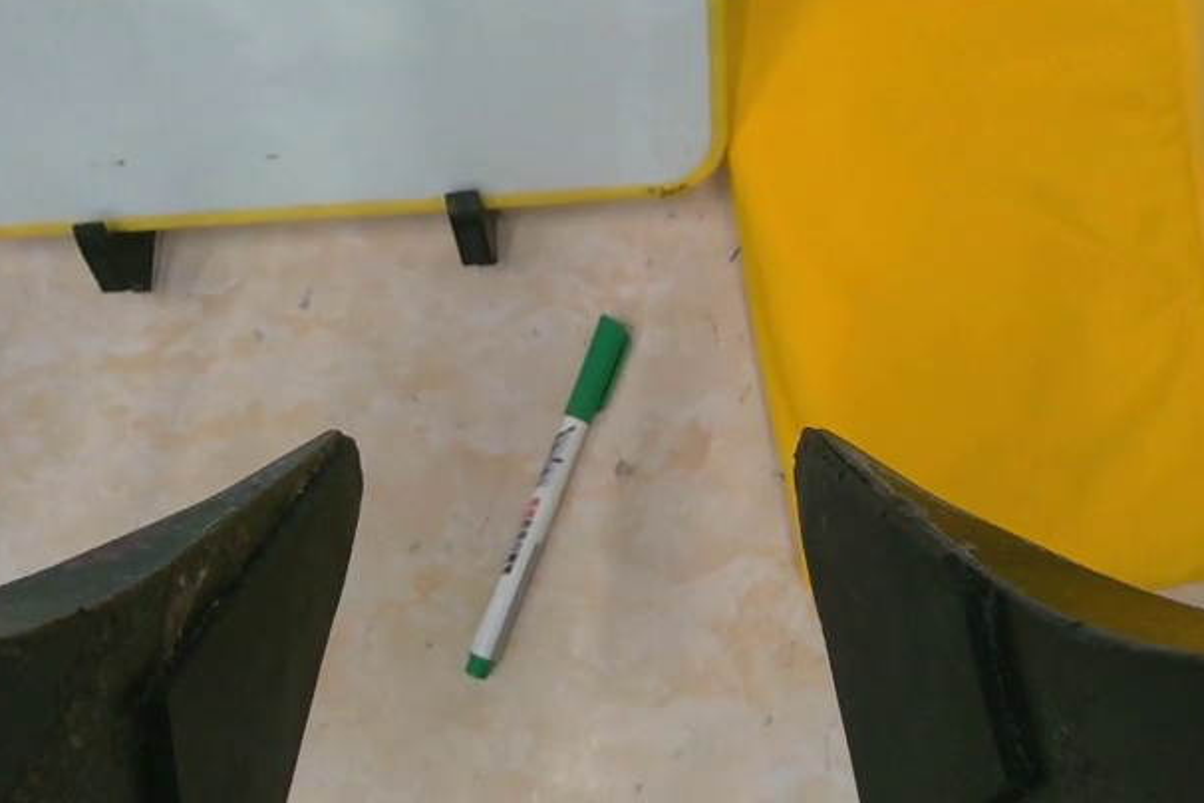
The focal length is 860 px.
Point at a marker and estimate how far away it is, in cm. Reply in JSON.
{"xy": [547, 495], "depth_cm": 32.1}
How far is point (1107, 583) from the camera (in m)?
0.09
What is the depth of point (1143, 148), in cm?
27.9
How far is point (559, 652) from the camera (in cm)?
31.2
